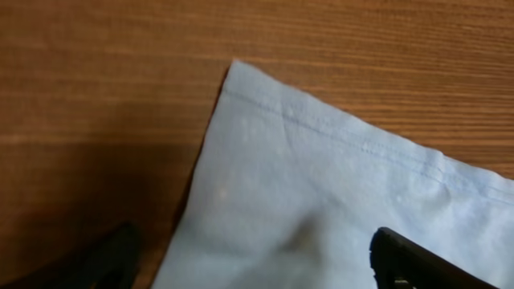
**Question:** Is 7 cm more than the distance from the fingertips to the blue cloth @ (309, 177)? Write 1 for yes and 0 for no.
**Answer:** 1

